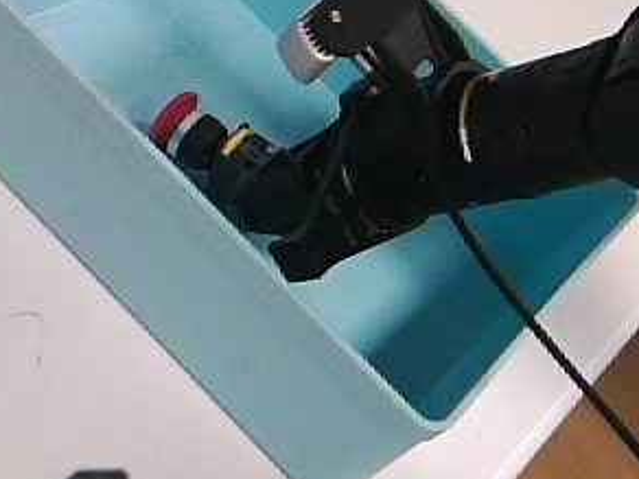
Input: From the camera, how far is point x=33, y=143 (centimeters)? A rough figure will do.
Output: It's 48cm away.
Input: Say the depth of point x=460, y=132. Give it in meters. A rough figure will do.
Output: It's about 0.44m away.
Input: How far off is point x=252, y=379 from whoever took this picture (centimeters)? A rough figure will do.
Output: About 47cm from the camera.
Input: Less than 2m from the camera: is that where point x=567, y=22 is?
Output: Yes
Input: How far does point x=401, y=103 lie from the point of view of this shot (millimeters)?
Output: It's about 443mm away.
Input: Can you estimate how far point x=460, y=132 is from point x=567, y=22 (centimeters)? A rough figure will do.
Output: I'd say 43cm.
